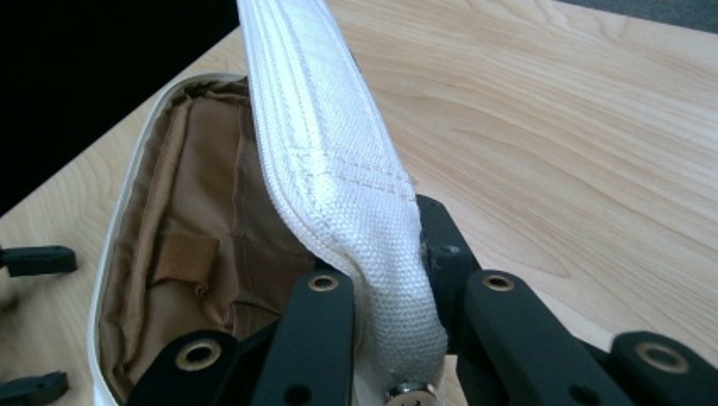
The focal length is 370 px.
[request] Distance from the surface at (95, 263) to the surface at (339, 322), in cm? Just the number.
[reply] 29.8
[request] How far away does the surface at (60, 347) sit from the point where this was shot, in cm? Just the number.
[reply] 25.0
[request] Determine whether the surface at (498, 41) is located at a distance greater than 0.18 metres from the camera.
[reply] Yep.
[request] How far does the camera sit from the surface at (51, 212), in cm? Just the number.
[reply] 33.4
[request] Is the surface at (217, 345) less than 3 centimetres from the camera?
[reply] Nope.
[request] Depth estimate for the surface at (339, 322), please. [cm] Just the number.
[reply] 6.2
